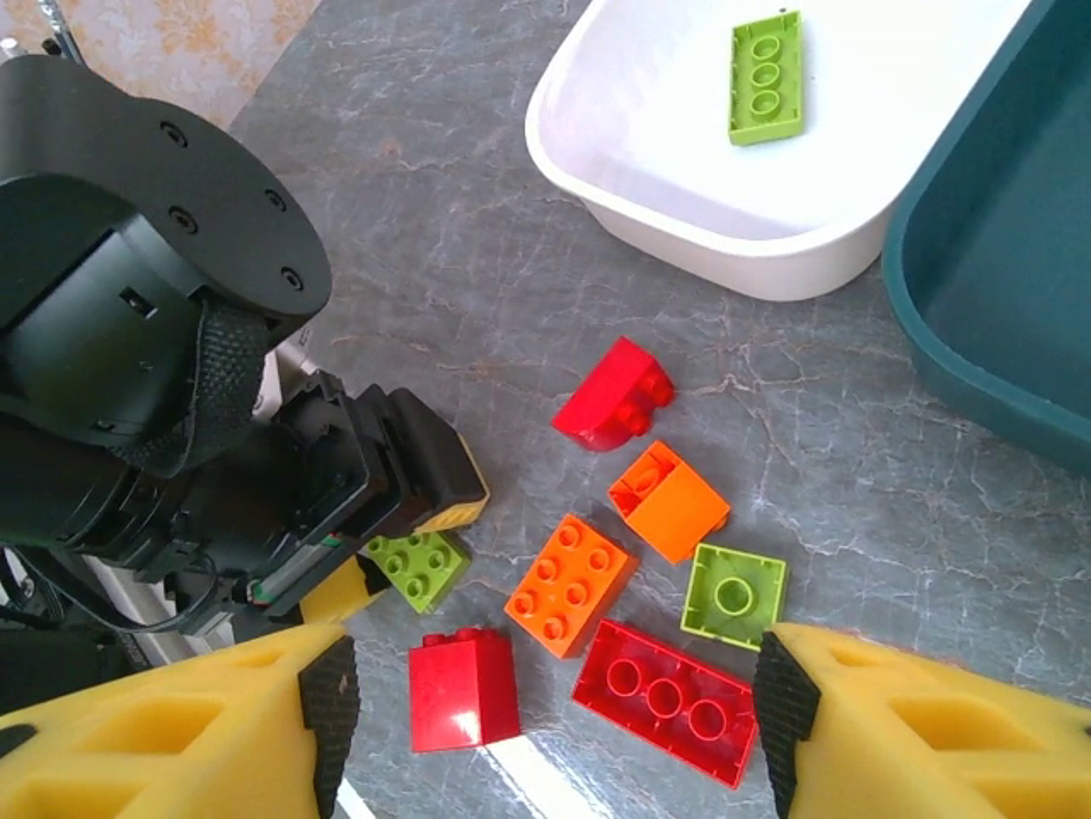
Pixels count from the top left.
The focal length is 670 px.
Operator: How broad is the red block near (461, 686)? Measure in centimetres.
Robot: About 4.3 cm.
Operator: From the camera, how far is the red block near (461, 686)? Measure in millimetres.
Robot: About 254 mm.
